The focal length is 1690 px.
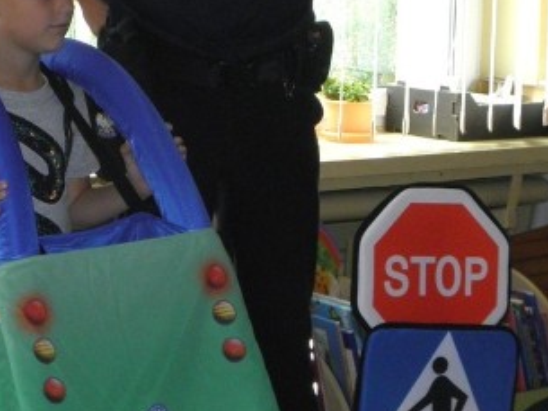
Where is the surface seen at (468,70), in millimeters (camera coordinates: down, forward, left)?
(-413, 5196, -592)

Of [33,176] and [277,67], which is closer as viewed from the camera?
[33,176]

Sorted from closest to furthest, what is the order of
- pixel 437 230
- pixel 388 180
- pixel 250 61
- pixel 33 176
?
pixel 437 230 → pixel 33 176 → pixel 250 61 → pixel 388 180

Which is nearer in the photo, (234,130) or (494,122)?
(234,130)

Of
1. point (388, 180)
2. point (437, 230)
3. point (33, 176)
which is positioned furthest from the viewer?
point (388, 180)

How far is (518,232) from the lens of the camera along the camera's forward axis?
517cm

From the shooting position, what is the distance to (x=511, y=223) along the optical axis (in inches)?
201

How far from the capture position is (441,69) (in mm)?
5226

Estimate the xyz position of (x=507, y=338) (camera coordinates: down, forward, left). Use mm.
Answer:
(161, 2082, -283)

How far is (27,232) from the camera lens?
216cm

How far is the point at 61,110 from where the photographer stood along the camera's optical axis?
266 cm

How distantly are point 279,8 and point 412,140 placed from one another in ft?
5.99

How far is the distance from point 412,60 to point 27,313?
3244 millimetres

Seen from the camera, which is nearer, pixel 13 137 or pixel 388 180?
pixel 13 137

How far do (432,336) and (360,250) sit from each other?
0.46 feet

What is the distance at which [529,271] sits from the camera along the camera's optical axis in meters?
5.13

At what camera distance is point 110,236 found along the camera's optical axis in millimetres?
2495

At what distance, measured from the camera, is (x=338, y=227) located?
4.79m

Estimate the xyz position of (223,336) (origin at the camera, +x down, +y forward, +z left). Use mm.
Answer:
(180, 2327, 69)

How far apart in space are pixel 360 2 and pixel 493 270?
2.93m

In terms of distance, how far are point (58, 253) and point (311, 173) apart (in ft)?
4.12

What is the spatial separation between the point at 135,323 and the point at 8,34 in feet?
1.91

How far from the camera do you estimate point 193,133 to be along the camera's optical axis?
10.5 ft
